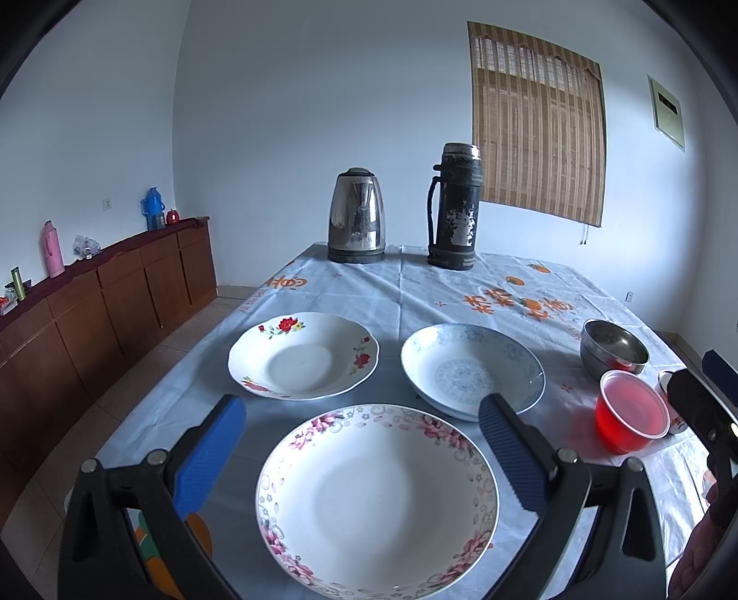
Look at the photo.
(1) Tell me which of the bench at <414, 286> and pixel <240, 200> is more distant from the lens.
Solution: pixel <240, 200>
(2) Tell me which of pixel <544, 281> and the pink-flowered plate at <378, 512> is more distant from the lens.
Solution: pixel <544, 281>
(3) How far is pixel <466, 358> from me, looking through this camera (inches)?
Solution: 13.8 in
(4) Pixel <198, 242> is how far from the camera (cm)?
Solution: 207.1 cm
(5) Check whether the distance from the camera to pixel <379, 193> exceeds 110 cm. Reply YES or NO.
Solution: NO
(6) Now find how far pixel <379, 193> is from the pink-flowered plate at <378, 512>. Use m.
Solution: 0.703 m
